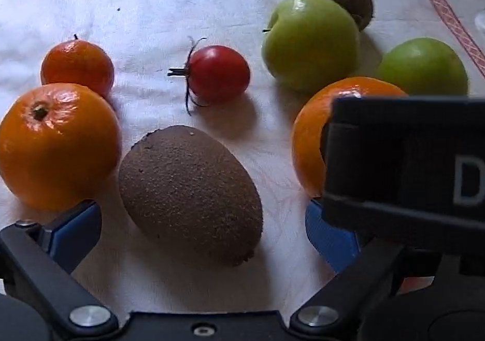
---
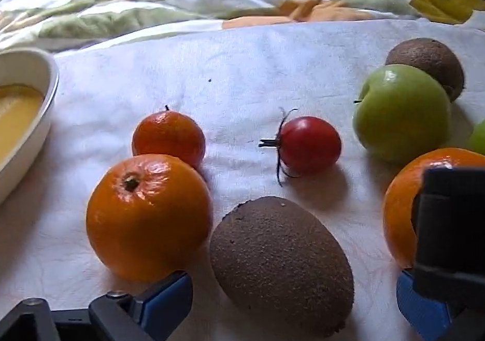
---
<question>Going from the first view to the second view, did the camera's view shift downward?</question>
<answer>No</answer>
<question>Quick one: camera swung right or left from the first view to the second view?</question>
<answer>Left</answer>
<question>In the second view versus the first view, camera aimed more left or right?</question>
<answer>Left</answer>
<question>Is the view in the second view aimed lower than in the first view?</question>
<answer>No</answer>
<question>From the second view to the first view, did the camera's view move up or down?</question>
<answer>Down</answer>
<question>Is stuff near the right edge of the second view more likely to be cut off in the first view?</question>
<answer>No</answer>
